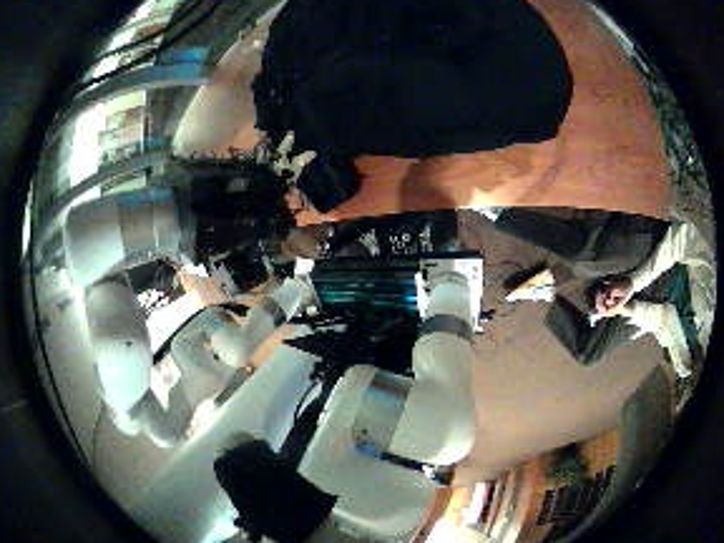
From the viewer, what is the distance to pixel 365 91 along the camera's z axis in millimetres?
228

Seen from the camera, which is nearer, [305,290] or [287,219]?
[287,219]

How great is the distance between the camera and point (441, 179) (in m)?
0.260

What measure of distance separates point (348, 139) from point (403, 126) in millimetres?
100

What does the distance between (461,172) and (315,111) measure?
10.97 inches

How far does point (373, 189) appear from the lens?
0.317 metres

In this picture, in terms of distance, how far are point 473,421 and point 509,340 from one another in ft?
4.666

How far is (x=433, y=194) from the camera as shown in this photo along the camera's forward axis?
0.277 meters

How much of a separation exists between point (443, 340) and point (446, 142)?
28.7 cm

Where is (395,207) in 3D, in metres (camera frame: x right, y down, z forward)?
(0.059, -0.111, 0.315)

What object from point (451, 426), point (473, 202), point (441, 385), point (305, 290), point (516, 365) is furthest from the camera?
point (516, 365)

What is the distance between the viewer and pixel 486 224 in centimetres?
88.2

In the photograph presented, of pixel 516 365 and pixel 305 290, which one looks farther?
pixel 516 365

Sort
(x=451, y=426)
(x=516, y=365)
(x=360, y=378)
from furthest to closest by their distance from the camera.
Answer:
(x=516, y=365) > (x=360, y=378) > (x=451, y=426)

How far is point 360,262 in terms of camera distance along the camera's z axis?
1.559 ft

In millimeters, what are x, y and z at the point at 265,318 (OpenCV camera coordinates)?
(-253, 123, 462)

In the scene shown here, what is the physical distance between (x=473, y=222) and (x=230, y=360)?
1.165 m

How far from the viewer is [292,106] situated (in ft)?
0.943

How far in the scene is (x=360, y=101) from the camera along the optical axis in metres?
0.241

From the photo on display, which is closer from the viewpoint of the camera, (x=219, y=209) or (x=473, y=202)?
(x=219, y=209)

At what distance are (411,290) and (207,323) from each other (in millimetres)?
528

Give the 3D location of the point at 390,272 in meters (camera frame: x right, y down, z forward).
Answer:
(0.068, 0.003, 0.448)

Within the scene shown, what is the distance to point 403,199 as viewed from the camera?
30.3 centimetres
